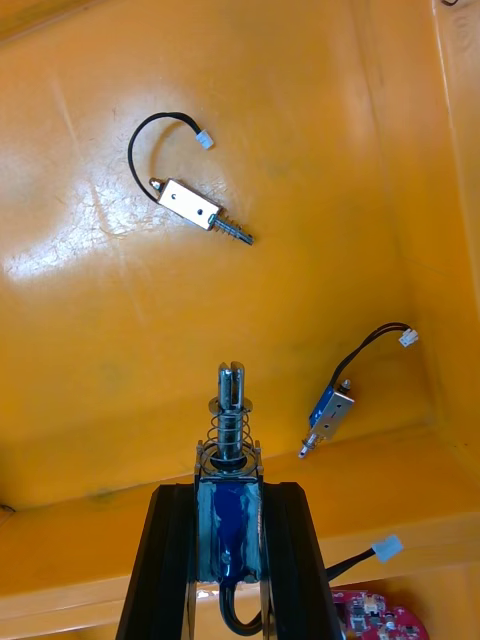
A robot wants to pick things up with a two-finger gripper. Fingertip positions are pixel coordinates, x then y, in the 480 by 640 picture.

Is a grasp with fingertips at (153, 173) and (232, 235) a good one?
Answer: No

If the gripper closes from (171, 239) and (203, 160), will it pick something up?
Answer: Yes

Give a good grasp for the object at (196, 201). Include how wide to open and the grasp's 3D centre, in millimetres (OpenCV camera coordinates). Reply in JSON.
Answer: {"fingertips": [[197, 244], [227, 182]], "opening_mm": 36, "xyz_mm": [-10, -51, 209]}

